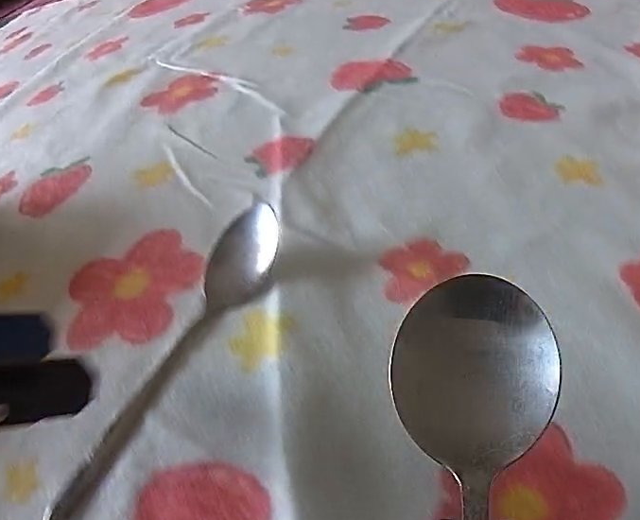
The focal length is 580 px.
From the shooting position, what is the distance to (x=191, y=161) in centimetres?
30.7

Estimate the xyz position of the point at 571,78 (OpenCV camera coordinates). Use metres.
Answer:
(0.146, -0.119, 0.327)

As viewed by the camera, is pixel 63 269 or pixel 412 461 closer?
pixel 412 461

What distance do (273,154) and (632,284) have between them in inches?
7.20

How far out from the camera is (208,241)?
254mm

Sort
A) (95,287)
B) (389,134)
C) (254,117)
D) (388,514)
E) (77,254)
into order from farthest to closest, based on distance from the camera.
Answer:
(254,117) → (389,134) → (77,254) → (95,287) → (388,514)

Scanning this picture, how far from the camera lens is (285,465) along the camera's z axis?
6.66 inches

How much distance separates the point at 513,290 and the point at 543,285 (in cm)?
8.0

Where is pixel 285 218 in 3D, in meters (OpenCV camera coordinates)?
(-0.016, -0.018, 0.255)

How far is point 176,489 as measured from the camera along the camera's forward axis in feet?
0.559

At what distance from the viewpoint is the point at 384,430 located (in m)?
0.172

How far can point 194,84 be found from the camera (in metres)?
0.384

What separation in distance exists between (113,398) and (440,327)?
5.08 inches

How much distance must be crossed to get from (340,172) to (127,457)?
15.8cm

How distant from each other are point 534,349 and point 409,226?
0.388 feet

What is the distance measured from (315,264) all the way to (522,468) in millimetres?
114

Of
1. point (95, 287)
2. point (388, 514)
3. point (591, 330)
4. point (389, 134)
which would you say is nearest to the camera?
point (388, 514)

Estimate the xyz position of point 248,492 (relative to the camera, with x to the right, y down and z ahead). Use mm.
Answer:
(-24, 68, 165)

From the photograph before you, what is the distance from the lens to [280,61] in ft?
1.271

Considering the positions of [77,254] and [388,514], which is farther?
[77,254]

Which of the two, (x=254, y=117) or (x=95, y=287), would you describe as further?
(x=254, y=117)

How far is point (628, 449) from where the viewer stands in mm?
151

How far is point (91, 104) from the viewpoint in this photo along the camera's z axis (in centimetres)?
40.2
